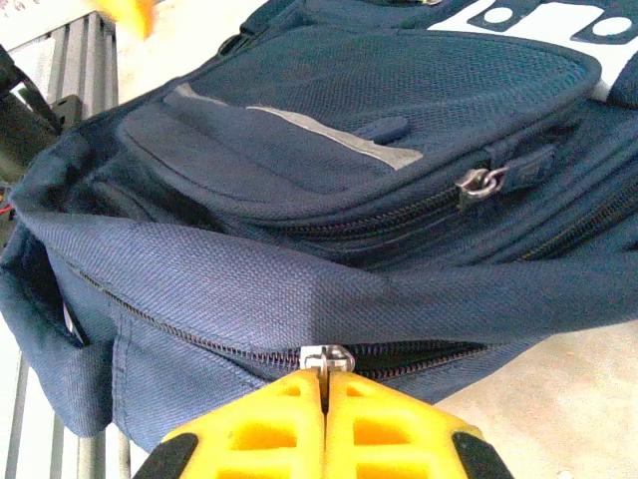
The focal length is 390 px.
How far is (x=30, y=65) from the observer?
1.682 ft

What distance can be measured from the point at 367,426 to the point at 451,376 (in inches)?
2.56

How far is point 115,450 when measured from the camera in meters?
0.216

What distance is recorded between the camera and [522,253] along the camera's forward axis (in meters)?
0.129

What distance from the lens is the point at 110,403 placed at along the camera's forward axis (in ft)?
0.476

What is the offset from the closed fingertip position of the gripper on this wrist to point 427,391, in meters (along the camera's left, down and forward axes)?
(-0.035, 0.013, 0.034)

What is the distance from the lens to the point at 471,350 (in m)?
0.118

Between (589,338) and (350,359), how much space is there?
0.494 feet

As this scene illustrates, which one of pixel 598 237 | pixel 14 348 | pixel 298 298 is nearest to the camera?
pixel 298 298

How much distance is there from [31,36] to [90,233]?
0.630 metres

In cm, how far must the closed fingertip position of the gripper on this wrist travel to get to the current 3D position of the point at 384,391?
2.0

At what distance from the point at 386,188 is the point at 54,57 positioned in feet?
1.907

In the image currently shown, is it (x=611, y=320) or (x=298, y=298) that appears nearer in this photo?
(x=298, y=298)

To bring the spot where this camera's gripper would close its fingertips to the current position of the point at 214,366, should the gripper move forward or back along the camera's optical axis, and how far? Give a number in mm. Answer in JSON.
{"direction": "forward", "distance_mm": 23}

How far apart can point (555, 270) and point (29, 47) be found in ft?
2.319

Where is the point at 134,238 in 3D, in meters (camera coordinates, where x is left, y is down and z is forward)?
(0.049, -0.002, 0.102)

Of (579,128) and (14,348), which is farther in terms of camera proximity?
(14,348)

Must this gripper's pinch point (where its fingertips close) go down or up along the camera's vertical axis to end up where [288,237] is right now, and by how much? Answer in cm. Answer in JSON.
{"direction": "up", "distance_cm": 3.7}

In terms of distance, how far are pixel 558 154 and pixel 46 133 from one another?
1.257ft

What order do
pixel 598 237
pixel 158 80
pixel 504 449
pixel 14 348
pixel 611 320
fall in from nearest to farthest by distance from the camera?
pixel 611 320 < pixel 598 237 < pixel 504 449 < pixel 14 348 < pixel 158 80

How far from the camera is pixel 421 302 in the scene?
9.1 cm

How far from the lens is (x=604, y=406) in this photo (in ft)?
0.553

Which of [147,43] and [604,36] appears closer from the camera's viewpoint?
[604,36]

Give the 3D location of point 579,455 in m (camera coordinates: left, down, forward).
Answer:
(-0.109, 0.088, 0.162)

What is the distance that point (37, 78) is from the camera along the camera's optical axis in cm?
48.7

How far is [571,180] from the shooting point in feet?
0.442

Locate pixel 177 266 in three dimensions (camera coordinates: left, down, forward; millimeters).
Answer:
(35, 6, 97)
